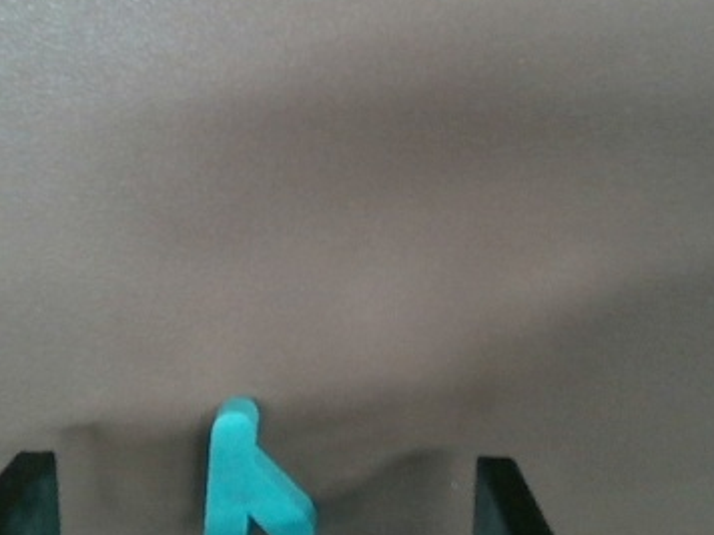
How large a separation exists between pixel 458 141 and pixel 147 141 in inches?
2.36

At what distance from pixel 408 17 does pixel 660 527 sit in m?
0.120

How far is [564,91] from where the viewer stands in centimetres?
14.8

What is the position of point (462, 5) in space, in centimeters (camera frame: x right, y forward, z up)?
(2.0, 14.3, 4.9)

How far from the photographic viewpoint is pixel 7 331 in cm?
15.4

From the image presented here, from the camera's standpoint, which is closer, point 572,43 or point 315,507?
point 572,43

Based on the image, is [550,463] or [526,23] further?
[550,463]

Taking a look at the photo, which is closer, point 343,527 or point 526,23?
point 526,23

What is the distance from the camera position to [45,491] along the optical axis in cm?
14.7

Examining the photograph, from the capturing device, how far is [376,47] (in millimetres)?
144

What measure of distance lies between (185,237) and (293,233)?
0.070 feet

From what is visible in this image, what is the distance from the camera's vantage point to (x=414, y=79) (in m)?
0.146

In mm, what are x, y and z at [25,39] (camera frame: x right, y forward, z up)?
(-63, 140, 43)

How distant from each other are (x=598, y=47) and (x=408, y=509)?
0.334 ft

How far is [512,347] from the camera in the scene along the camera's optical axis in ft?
0.528

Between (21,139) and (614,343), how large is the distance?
12.5 cm

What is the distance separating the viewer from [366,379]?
0.528ft

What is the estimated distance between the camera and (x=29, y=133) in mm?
145

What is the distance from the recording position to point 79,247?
151 mm

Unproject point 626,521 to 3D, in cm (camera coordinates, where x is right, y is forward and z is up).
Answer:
(5.7, 17.2, -5.4)

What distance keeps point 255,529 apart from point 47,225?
77 mm
